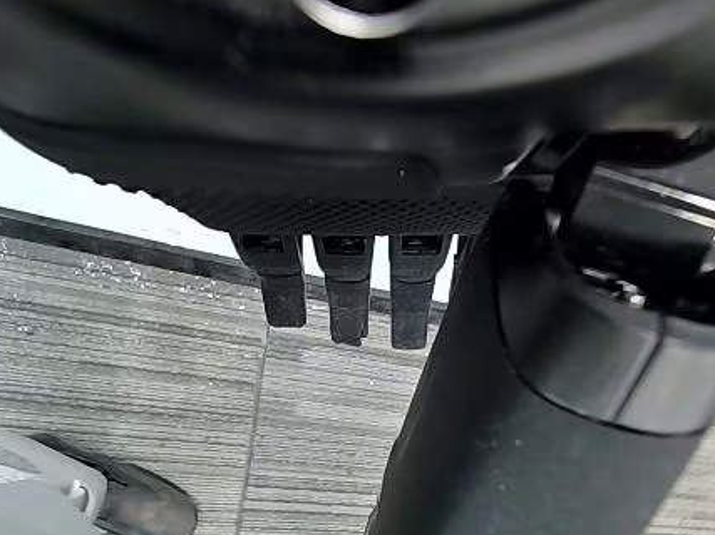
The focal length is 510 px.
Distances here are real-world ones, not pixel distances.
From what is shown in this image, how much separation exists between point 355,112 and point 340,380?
1.784 feet

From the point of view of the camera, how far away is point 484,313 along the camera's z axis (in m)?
0.054

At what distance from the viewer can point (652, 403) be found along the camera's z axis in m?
0.048

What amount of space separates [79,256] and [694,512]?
85.7 cm

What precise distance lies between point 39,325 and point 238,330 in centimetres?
19.2

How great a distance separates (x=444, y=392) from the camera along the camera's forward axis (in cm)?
5.9

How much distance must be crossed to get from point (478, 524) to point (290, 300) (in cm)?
11.2

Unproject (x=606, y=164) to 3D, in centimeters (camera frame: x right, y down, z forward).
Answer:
(2.5, -1.0, 5.1)

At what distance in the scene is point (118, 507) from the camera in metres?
0.490

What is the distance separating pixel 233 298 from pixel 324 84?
22.06 inches

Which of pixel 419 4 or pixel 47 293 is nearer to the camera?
pixel 419 4

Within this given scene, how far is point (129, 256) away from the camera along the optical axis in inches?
22.22

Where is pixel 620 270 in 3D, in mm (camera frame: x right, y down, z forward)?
(29, 0, 55)

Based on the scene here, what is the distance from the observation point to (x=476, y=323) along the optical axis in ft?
0.181

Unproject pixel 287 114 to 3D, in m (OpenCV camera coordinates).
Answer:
(-0.007, -0.015, 0.053)

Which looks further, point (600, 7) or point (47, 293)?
point (47, 293)

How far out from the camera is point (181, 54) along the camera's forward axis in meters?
0.050

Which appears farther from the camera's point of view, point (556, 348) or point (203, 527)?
point (203, 527)

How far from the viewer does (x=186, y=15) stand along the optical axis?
0.158ft

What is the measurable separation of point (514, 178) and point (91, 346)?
22.41 inches

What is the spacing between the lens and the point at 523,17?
0.046 metres
